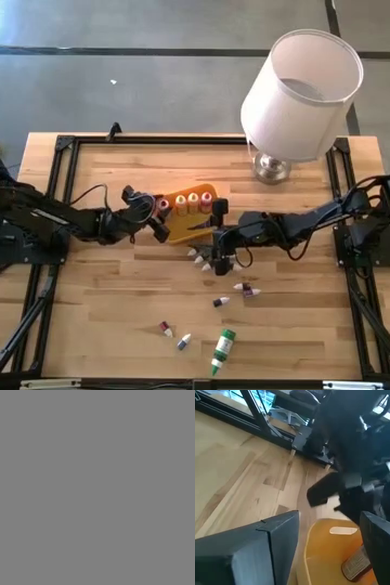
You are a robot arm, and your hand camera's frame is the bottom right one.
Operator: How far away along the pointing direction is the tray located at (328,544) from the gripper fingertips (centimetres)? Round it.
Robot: 12
